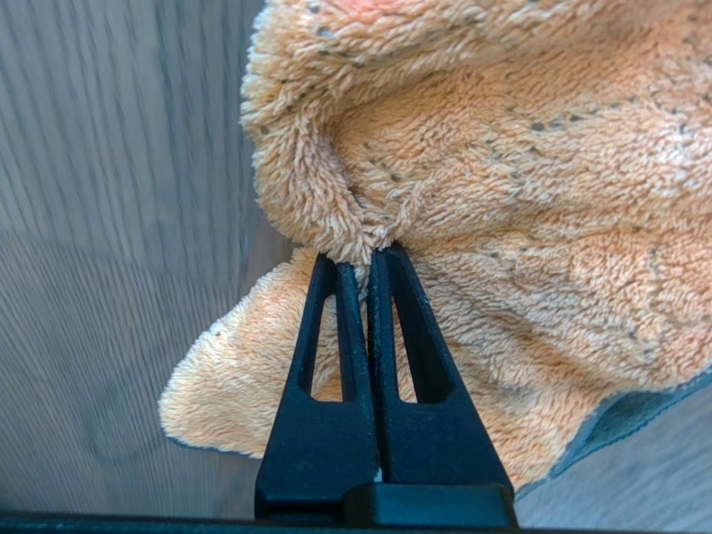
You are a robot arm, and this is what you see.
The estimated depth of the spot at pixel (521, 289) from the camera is 5 inches.
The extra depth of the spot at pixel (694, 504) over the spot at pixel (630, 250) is 4 inches.
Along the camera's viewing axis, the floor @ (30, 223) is 6 inches out.
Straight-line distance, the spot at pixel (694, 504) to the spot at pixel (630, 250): 7 inches.
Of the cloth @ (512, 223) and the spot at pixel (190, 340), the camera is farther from the spot at pixel (190, 340).
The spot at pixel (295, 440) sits 3 inches from the camera.
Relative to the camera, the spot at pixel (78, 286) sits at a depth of 7 inches.
